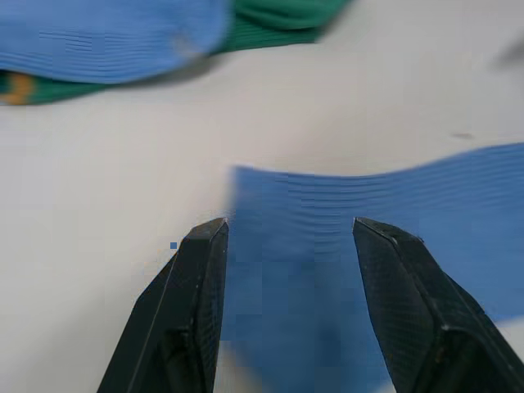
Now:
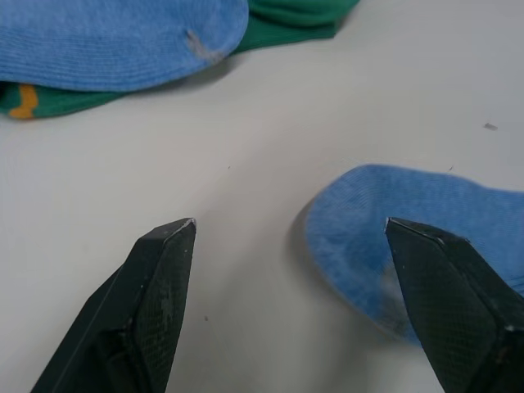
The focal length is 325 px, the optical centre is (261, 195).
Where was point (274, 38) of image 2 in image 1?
[260, 40]
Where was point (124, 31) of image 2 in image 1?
[116, 28]
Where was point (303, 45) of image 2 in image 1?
[287, 47]
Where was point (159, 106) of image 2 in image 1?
[144, 98]
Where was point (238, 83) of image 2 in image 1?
[221, 81]
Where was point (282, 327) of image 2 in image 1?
hidden
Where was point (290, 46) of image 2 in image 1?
[275, 47]
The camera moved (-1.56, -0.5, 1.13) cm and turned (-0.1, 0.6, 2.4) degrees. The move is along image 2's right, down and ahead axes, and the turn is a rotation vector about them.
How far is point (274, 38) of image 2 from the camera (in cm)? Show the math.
In image 1: (260, 40)
Lens distortion: small
With the camera's turn undone = (260, 40) rotated by (0.1, -0.6, -2.4) degrees = (250, 40)
Parallax in x = 250 - 274 = -24 px
Pixels from centre = 250 - 261 = -11 px
Depth = (focal length · move right - pixels from centre · move ahead) / parallax = (325 · (-1.56) - (-11) · 1.13) / (-24) = (-507 - (-12.43)) / (-24) = -494.57 / (-24) = 20.6 cm
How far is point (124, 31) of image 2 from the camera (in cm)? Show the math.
In image 1: (116, 28)
Lens distortion: small
With the camera's turn undone = (116, 28) rotated by (0.1, -0.6, -2.4) degrees = (105, 33)
Parallax in x = 105 - 124 = -19 px
Pixels from centre = 105 - 261 = -156 px
Depth = (focal length · move right - pixels from centre · move ahead) / parallax = (325 · (-1.56) - (-156) · 1.13) / (-19) = (-507 - (-176.28)) / (-19) = -330.72 / (-19) = 17.4 cm
